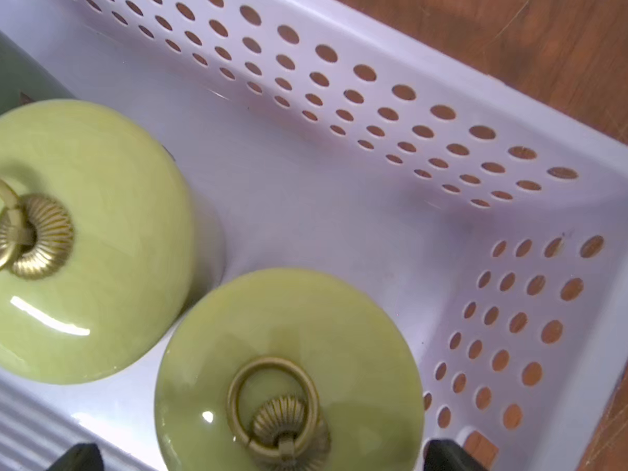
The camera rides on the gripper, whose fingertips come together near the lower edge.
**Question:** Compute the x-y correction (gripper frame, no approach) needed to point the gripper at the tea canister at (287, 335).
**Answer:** 0.2 in to the right, then 1.1 in up.

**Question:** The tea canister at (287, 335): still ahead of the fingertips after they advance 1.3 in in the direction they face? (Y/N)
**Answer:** N.

